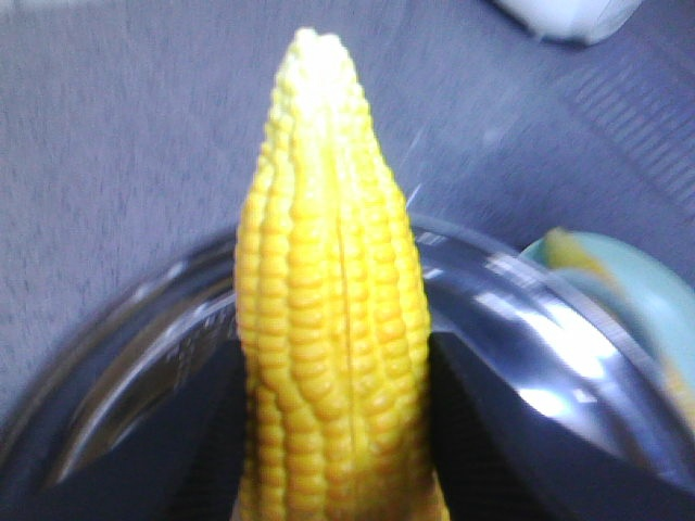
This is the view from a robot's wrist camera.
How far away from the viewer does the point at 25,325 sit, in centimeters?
Depth: 26.4 centimeters.

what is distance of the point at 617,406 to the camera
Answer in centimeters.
Maybe 18.5 centimeters.

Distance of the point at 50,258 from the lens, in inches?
The depth is 11.2 inches.

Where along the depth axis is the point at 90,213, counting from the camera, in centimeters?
30.6 centimeters.

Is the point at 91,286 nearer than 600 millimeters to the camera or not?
Yes.

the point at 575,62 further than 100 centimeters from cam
No.

